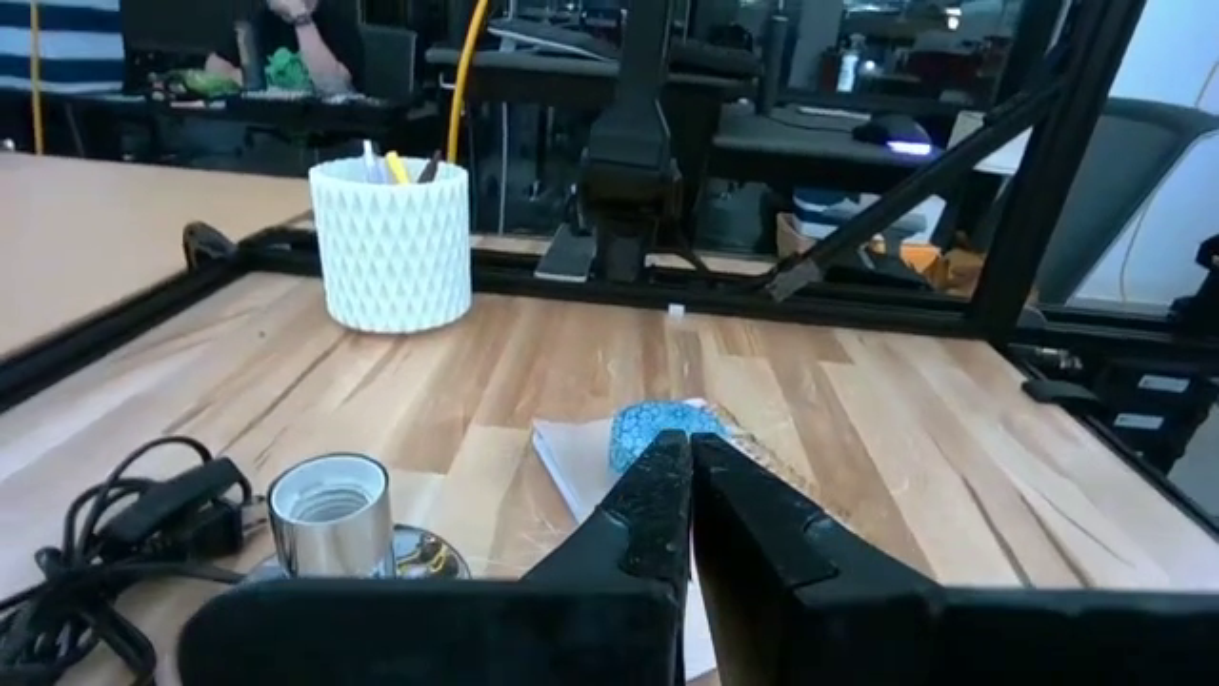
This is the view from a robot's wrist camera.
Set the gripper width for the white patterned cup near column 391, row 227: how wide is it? approx. 11.3 cm
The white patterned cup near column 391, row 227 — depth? approx. 45.9 cm
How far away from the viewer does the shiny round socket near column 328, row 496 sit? approx. 22.2 cm
